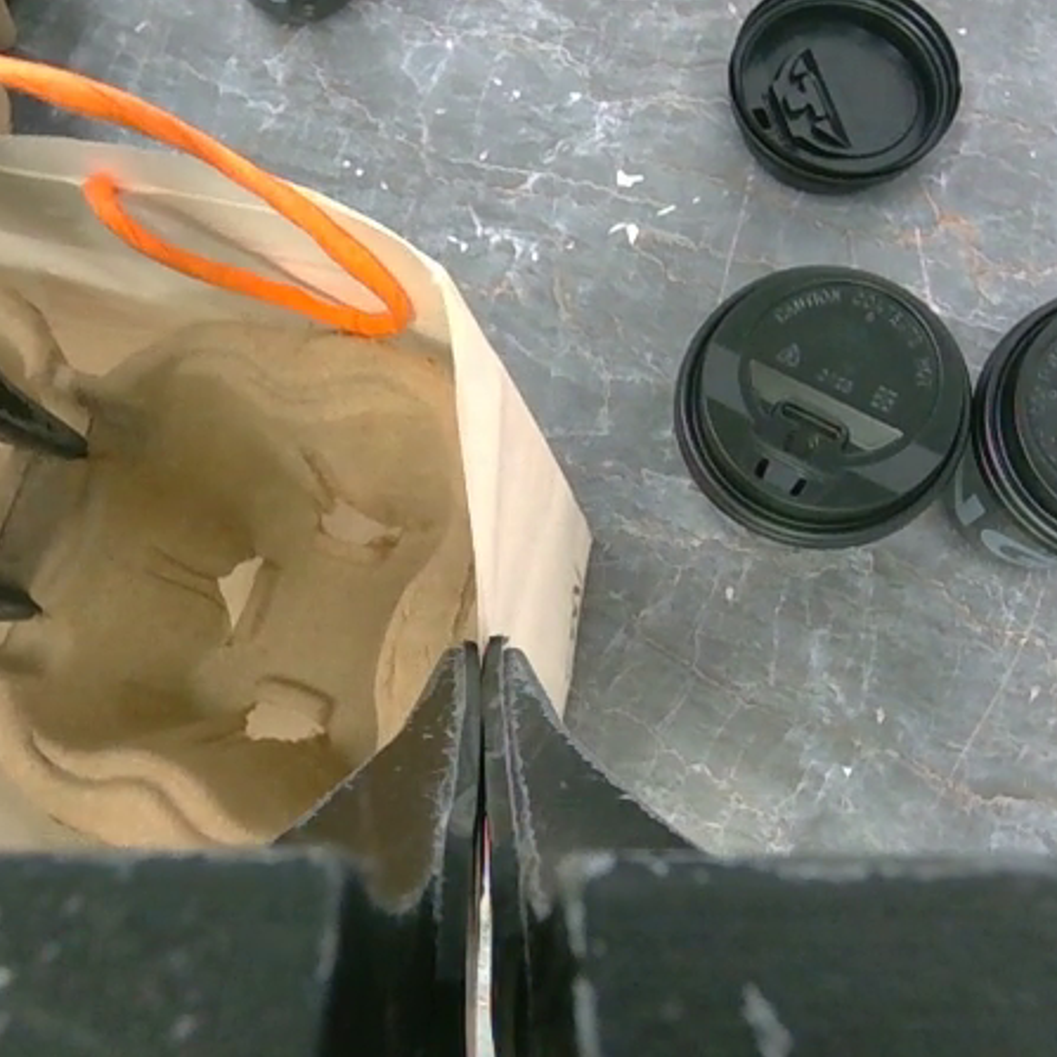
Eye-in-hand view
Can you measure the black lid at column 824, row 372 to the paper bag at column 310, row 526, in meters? Roughly 0.171 m in a straight line.
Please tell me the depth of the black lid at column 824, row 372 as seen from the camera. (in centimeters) Around 31.1 cm.
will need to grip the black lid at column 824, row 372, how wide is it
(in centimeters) 8.6 cm or so.
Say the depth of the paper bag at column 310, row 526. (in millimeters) Maybe 229 mm.
